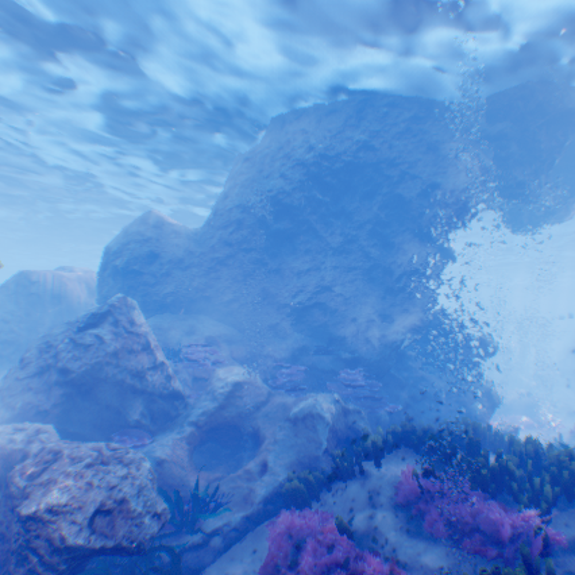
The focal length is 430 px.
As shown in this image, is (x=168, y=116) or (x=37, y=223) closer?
(x=168, y=116)

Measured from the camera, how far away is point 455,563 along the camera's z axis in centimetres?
616

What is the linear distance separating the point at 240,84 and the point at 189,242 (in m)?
5.73

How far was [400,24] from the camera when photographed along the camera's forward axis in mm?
11496

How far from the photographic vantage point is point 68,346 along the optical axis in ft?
33.8

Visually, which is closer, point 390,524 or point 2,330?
point 390,524

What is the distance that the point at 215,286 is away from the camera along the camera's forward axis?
1574cm

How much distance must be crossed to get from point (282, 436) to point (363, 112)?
11333mm

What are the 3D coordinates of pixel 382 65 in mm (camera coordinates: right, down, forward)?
(3038, -6950, 13323)

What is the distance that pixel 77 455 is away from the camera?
276 inches

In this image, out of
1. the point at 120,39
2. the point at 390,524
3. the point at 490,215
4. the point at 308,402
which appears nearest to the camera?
the point at 390,524

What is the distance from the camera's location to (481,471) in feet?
23.1

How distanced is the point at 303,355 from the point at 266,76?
9378mm

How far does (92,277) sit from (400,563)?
57.4ft

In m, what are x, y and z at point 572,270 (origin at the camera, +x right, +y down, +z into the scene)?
(35.67, -2.10, 49.85)

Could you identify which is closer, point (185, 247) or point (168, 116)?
point (185, 247)

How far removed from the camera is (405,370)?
1491cm

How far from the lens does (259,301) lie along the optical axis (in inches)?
620

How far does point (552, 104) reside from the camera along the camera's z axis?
44.3 feet

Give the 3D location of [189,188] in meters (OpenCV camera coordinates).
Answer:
(-5.73, -6.00, 27.19)

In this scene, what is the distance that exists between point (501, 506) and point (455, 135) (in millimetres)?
12677

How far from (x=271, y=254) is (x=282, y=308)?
2.02 m

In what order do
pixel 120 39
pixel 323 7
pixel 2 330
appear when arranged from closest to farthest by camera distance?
pixel 323 7 → pixel 120 39 → pixel 2 330
